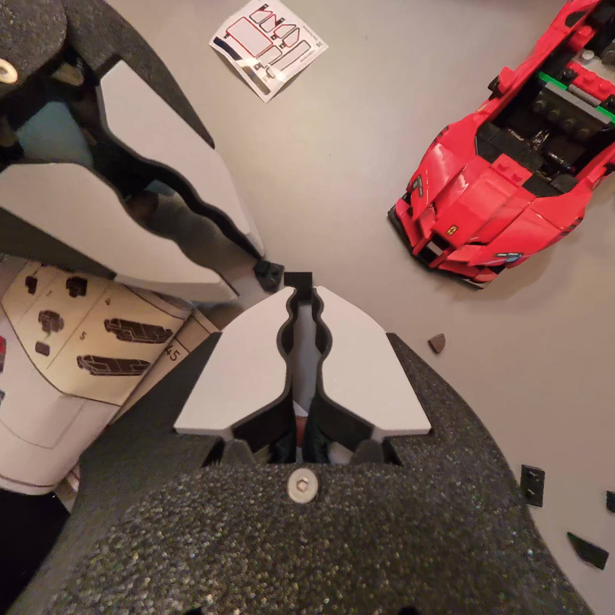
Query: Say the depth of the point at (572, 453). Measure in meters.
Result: 0.122
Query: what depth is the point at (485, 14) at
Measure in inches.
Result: 5.9
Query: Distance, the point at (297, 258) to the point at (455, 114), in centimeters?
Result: 12.1
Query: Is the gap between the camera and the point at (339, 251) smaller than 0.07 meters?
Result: no
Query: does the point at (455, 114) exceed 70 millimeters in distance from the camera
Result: yes
